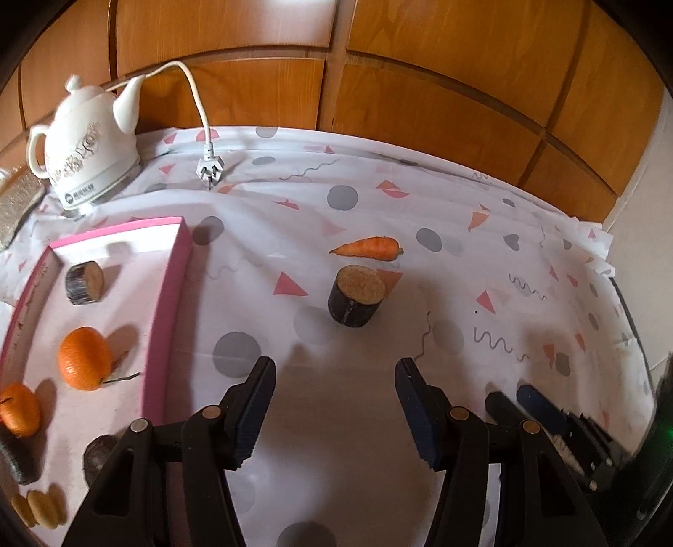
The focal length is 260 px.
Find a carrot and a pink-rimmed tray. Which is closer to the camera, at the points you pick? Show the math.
Carrot: pixel (368, 248), depth ≈ 21.4 cm
Pink-rimmed tray: pixel (162, 332), depth ≈ 12.8 cm
Depths: 12.8 < 21.4
Answer: pink-rimmed tray
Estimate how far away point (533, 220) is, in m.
0.345
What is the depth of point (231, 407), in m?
0.079
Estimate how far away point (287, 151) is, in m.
0.318
